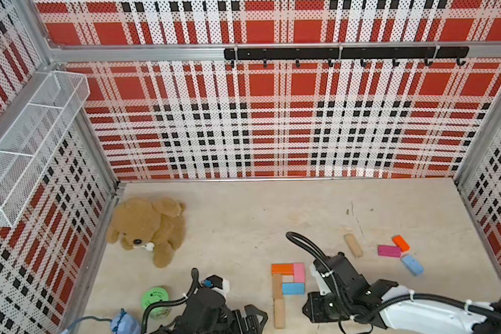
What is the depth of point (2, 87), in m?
0.78
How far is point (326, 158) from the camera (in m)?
1.24
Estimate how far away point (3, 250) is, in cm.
77.4
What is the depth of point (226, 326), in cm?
73.4
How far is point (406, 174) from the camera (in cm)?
125.5
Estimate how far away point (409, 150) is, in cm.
119.6
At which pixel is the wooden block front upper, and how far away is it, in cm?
(280, 304), 94.9 cm
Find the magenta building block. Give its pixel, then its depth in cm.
(382, 249), 105.8 cm
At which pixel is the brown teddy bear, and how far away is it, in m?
(158, 226), 0.957 m
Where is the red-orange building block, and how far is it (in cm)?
(398, 239), 107.5 cm
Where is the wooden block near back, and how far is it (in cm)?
(356, 249), 105.6 cm
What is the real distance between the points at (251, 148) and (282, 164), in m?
0.13
